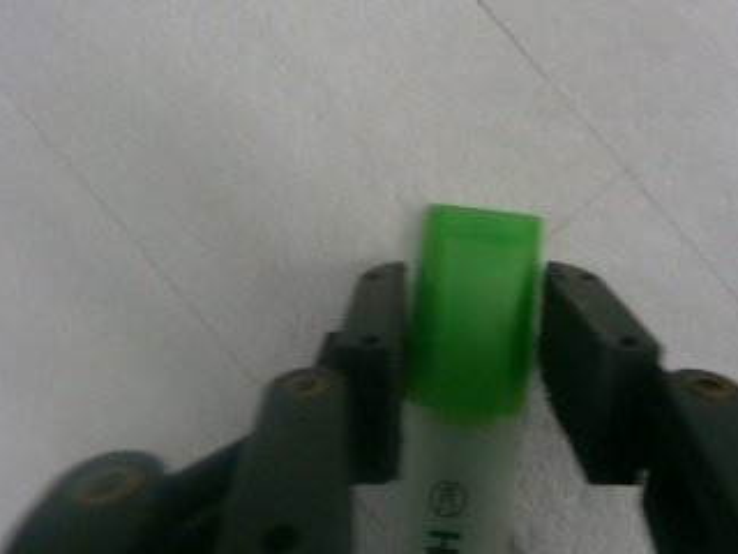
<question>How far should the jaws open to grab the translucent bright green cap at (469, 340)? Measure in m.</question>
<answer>0.020</answer>
